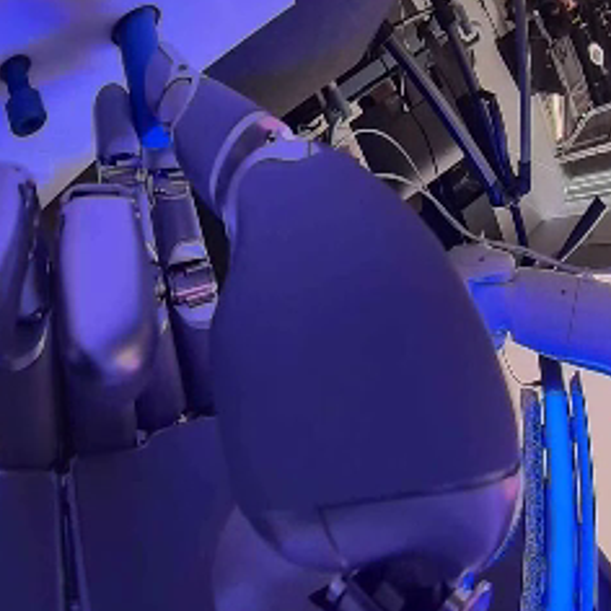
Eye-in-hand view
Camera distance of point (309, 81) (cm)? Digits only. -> 45.6
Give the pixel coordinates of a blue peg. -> (133, 55)
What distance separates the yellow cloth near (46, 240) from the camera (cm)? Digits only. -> not in frame
